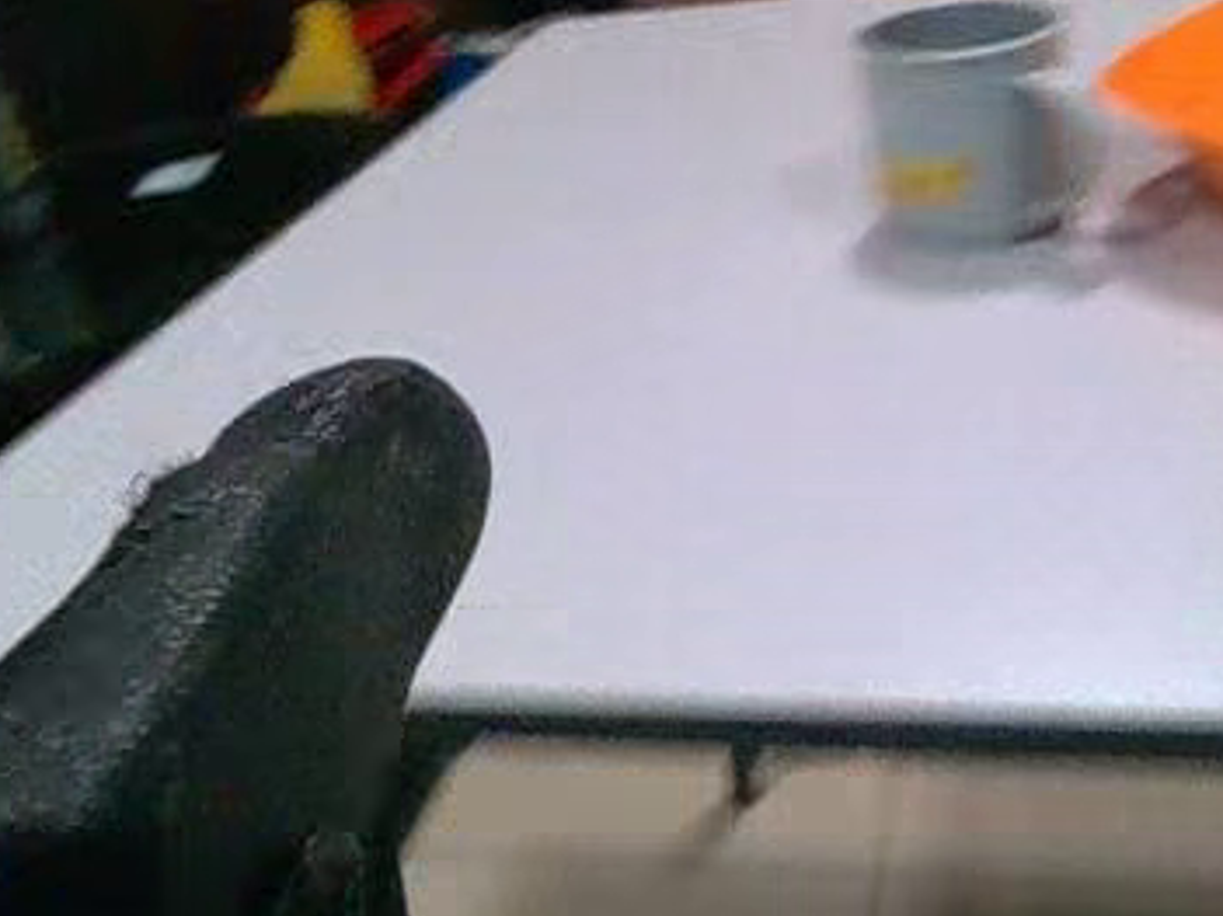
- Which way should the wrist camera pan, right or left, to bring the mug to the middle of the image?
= right
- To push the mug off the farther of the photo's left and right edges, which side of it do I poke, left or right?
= right
